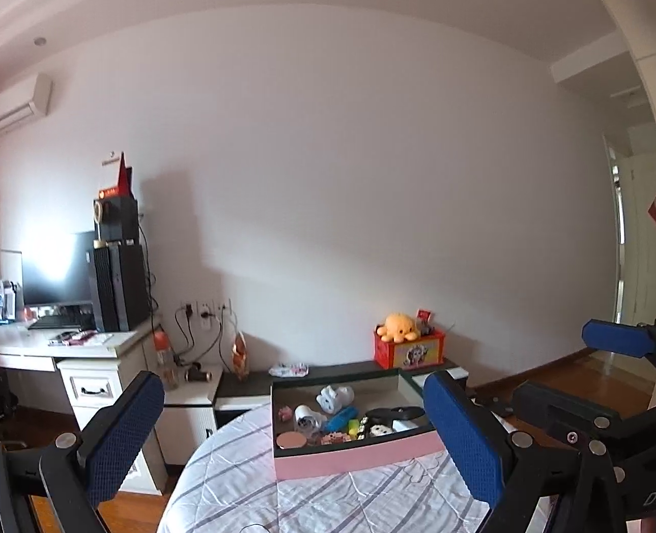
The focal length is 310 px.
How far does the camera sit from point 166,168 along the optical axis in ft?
4.577

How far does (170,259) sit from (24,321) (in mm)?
1068

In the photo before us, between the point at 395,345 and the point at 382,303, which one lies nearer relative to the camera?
the point at 395,345

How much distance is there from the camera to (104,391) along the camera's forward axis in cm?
87.2

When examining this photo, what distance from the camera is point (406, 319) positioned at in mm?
1467

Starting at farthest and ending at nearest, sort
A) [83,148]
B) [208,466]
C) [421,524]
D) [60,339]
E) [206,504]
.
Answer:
[83,148]
[60,339]
[208,466]
[206,504]
[421,524]

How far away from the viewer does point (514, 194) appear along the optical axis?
180.8 centimetres

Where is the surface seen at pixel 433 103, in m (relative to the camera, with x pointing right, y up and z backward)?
(0.676, 1.003, -1.673)

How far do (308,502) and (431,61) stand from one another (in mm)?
2247

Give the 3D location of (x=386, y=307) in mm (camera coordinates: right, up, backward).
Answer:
(311, -216, -1644)

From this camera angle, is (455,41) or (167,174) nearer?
(167,174)

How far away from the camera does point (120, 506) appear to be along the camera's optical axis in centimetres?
81.2

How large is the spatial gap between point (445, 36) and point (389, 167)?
4.021ft

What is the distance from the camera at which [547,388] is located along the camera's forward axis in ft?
0.332

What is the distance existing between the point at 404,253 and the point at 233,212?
0.909m

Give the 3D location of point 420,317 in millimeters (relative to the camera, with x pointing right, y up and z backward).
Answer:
(514, -273, -1662)

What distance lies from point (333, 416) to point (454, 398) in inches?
20.59

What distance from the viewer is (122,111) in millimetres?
1323

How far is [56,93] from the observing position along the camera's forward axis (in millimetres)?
1200

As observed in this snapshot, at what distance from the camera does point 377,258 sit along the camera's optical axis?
1.625m

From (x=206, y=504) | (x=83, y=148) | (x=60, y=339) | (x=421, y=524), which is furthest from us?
(x=83, y=148)

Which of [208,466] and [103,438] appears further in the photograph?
[208,466]

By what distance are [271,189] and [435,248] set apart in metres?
0.943
